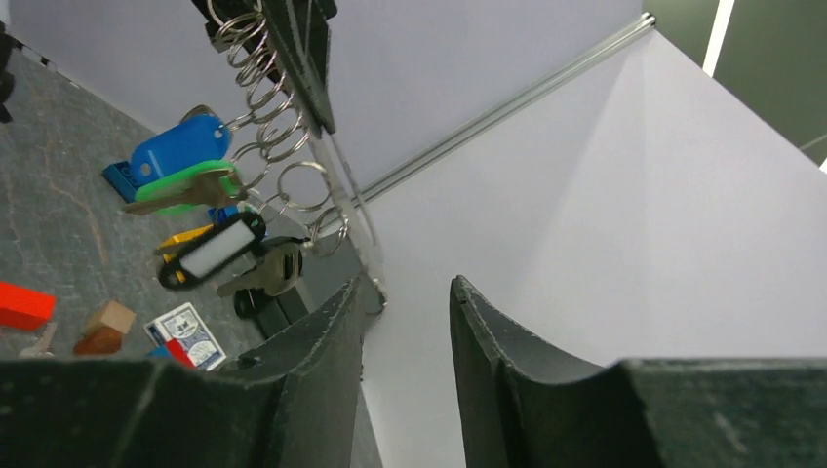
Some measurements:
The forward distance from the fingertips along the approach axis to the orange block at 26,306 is 0.106 metres.
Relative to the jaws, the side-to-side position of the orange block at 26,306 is 0.344 metres to the left.
